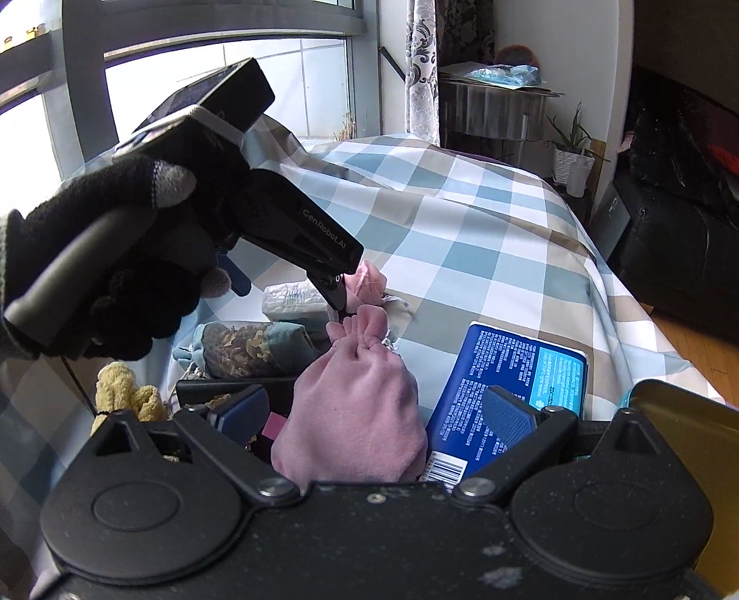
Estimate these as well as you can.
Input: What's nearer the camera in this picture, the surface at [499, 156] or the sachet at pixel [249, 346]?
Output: The sachet at pixel [249, 346] is closest.
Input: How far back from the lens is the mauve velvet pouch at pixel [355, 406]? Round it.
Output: The depth is 16 centimeters.
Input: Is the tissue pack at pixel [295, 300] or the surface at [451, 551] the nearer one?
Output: The surface at [451, 551] sits closer.
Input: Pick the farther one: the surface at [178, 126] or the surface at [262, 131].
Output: The surface at [262, 131] is deeper.
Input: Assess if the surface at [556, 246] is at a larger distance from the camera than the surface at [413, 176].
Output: no
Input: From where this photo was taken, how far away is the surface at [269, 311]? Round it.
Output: Looks like 26 centimeters.
